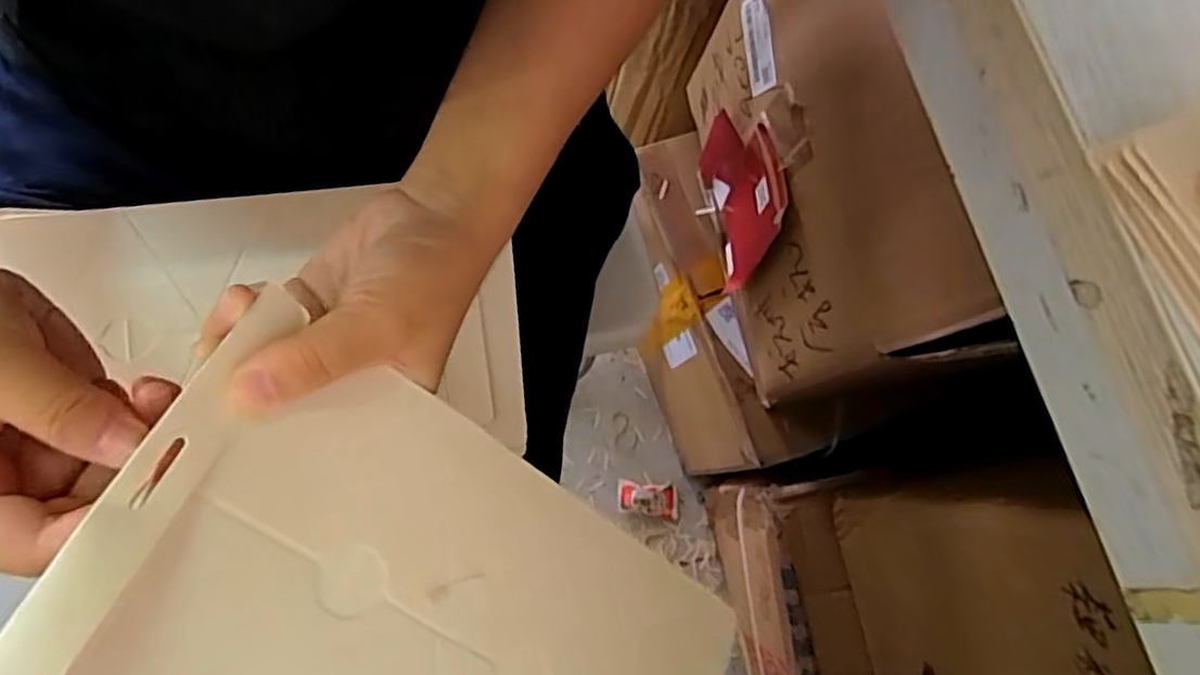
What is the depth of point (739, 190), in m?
0.61
